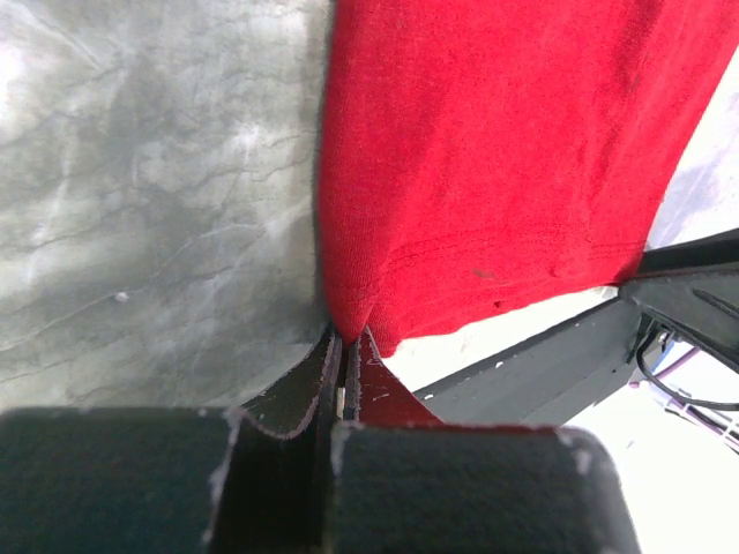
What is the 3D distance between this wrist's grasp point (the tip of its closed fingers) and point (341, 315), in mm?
12

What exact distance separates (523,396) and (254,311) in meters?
0.21

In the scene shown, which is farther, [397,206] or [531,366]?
[531,366]

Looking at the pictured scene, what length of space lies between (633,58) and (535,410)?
22.3cm

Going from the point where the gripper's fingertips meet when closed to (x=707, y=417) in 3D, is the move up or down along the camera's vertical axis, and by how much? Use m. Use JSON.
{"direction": "down", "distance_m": 0.183}

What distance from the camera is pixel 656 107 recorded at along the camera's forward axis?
0.671 ft

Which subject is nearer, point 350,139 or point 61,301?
point 61,301

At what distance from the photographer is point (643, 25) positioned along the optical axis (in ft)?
0.54

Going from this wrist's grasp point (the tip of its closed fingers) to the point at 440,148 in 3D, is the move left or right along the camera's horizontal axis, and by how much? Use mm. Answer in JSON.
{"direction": "right", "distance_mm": 28}

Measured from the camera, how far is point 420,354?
0.630ft

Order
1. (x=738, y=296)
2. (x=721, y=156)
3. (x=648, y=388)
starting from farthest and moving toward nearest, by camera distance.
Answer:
(x=648, y=388)
(x=721, y=156)
(x=738, y=296)

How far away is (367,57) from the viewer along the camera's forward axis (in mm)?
107

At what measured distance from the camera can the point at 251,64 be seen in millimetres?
95

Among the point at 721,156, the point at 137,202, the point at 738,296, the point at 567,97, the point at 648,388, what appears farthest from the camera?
the point at 648,388

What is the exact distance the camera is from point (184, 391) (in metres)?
0.13

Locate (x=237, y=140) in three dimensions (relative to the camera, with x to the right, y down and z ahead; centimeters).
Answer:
(-2.9, -3.1, 10.1)

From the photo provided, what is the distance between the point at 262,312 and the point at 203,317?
1.7 centimetres

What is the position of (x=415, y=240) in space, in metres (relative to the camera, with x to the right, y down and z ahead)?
(0.016, -0.013, 0.150)

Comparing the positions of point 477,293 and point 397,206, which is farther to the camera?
point 477,293

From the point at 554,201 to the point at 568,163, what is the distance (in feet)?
0.05

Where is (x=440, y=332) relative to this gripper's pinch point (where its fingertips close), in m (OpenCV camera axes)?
(0.035, 0.004, 0.034)

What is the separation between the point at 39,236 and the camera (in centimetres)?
8.6

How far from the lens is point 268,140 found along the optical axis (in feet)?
0.34

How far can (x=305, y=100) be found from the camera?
0.11 m

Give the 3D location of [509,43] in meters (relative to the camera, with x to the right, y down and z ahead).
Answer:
(0.042, -0.070, 0.133)

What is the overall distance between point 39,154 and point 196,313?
0.05 meters

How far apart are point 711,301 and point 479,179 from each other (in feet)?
0.54
